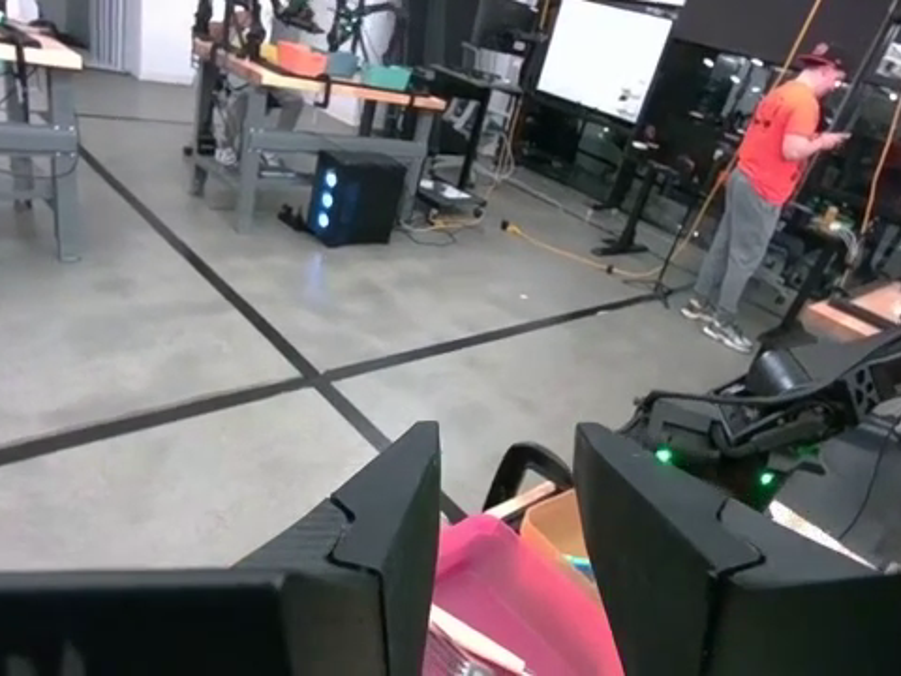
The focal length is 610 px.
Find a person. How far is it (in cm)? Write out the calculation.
Pixel: (768, 188)
Opposite edges: (704, 321), (832, 60)
Size in pixels = √((832 - 704)² + (321 - 60)²) = 291 px
True size ≈ 158.1 cm
Depth = focal length × true size / size in pixels = 610 × 158.1 / 291 = 331.4 cm
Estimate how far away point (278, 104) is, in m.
3.383
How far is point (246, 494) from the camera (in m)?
1.727
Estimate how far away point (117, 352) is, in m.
2.152
